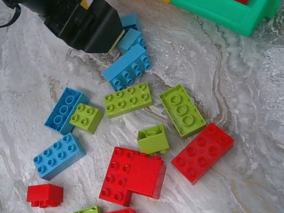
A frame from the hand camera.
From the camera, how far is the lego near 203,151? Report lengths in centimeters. 26.2 cm
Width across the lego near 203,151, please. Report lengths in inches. 1.3 in
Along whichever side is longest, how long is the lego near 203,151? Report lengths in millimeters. 64 mm
